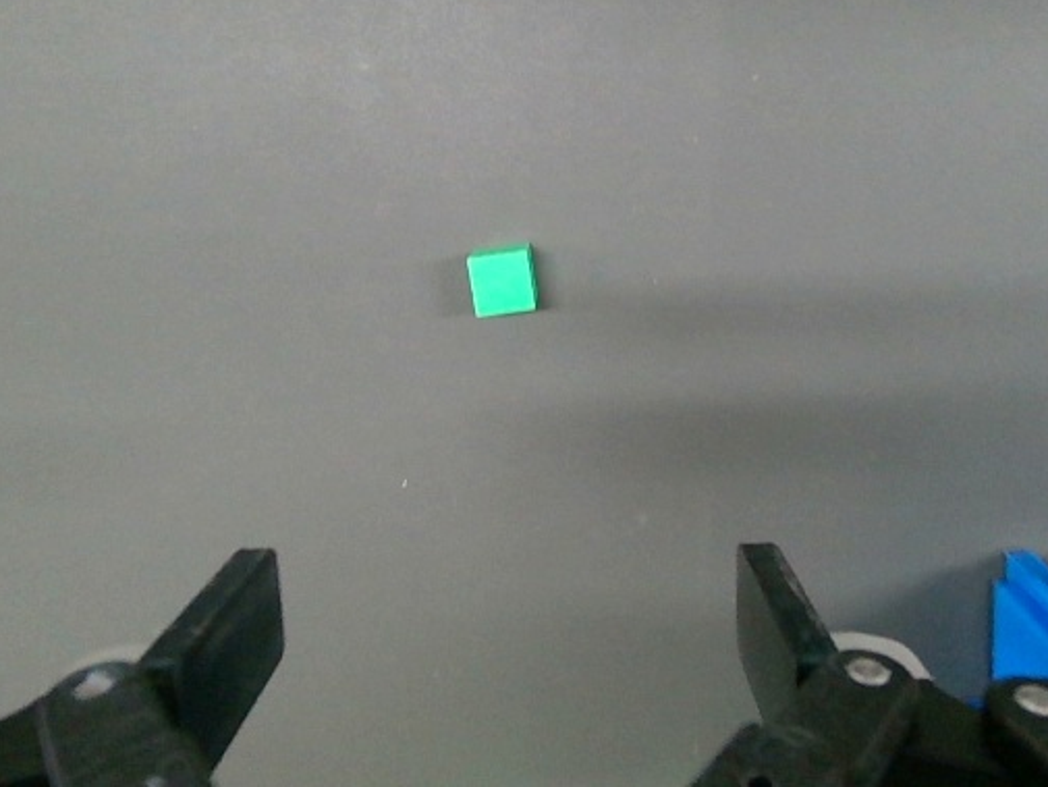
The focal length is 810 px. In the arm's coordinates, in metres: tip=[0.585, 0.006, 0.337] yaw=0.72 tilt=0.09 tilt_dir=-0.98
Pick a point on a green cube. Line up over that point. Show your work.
Green cube: pixel (503, 279)
Going straight down, the gripper lands at: (552, 298)
Error right in the image ≈ -0.028 m
Error up in the image ≈ 0.018 m
Image right, in the arm's axes = (cos(yaw), sin(yaw)) = (cos(0.72), sin(0.72)) = (0.752, 0.659)
Image up, in the arm's axes = (-sin(yaw), cos(yaw)) = (-0.659, 0.752)
Move = error right * image right + error up * image up = -0.028 * (0.752, 0.659) + 0.018 * (-0.659, 0.752) = (-0.033, -0.005) m
Target = tip + move = (0.585, 0.006) + (-0.033, -0.005) = (0.552, 0.001) m
Distance to move = sqrt((-0.033)^2 + (-0.005)^2) = 0.033 m
Lined up before the move (within 0.02 m)? 0.033 >= 0.02, so no
